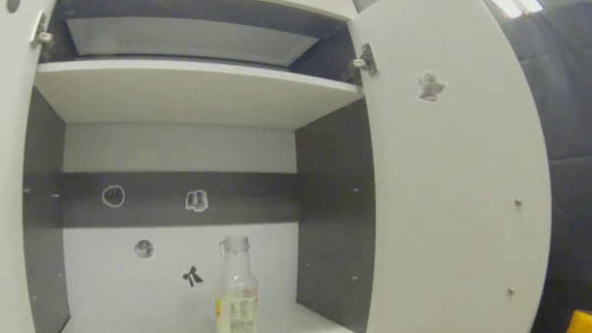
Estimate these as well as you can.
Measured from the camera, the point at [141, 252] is 53 cm away.
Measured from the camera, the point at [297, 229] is 70 cm away.
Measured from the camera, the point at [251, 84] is 47 cm away.
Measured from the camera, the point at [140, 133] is 57 cm away.
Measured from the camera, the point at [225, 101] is 53 cm away.
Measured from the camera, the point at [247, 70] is 44 cm away.
